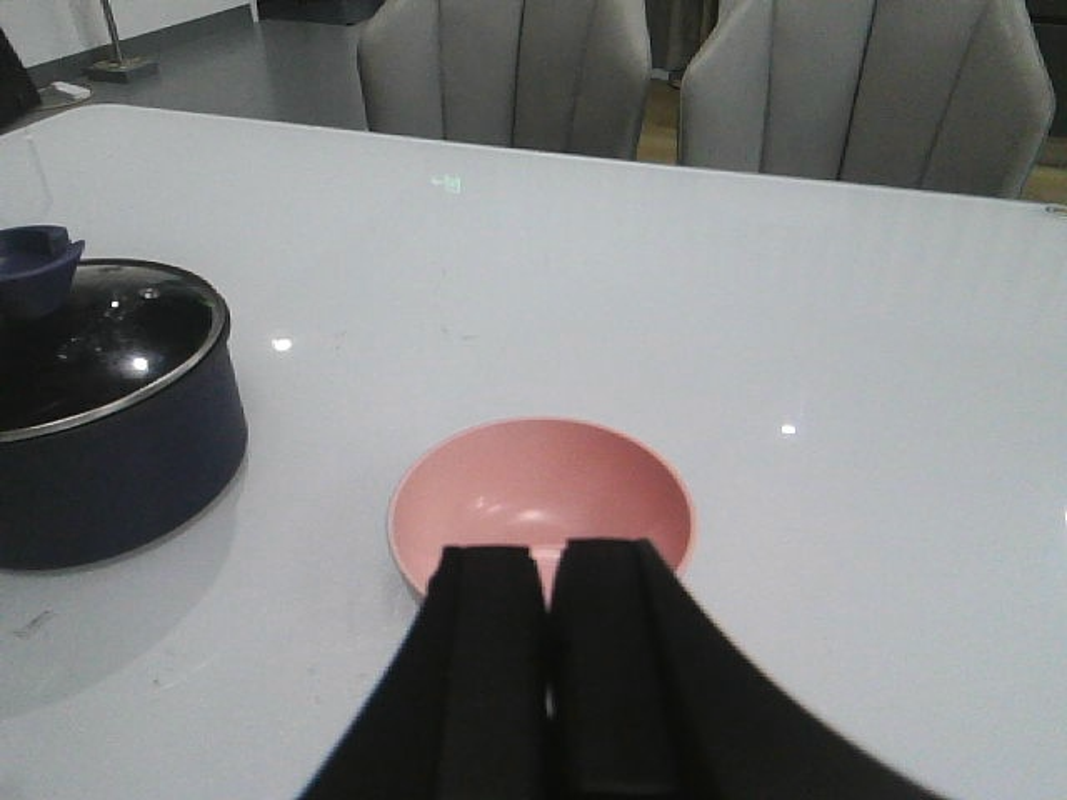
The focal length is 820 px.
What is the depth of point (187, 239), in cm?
72.9
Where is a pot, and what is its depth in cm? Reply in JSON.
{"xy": [124, 432], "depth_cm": 37.2}
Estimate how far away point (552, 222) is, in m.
0.756
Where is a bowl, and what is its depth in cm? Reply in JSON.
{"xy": [536, 484], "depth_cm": 40.6}
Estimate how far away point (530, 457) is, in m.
0.405
